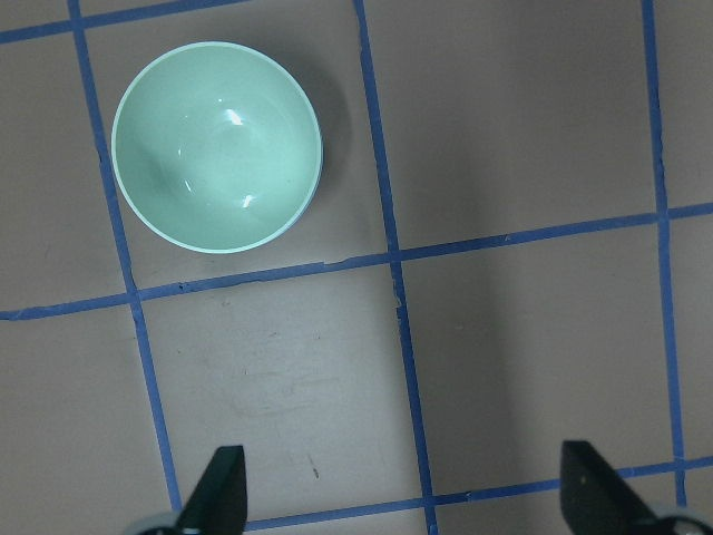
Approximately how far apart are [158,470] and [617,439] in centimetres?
44.5

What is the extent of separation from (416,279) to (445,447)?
166 millimetres

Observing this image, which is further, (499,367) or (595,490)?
(499,367)

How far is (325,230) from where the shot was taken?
0.468m

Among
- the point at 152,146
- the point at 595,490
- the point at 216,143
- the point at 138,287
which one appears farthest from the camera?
the point at 138,287

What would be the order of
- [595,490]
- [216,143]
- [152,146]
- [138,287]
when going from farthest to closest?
[138,287], [216,143], [152,146], [595,490]

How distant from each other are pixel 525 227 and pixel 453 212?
0.213 feet

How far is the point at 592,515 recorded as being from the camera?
0.120m

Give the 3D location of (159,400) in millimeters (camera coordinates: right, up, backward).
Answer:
(-195, -127, -494)

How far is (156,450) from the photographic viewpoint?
50.1cm

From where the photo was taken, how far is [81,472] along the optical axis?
1.650 feet

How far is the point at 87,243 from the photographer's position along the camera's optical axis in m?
0.472

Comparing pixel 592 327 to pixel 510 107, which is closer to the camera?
pixel 510 107

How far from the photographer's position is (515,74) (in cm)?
44.1

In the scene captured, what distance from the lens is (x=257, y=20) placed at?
43.9cm

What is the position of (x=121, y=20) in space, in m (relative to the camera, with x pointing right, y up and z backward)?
(-0.207, 0.208, -0.440)

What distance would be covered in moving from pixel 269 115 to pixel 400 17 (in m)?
0.138

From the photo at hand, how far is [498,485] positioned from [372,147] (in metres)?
0.345

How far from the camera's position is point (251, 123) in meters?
0.443

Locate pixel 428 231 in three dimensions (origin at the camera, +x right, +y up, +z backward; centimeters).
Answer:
(5.6, 3.1, -46.7)

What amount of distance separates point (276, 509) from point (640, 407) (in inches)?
14.33

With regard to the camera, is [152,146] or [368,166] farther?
[368,166]

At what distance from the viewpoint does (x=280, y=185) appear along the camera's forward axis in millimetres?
446
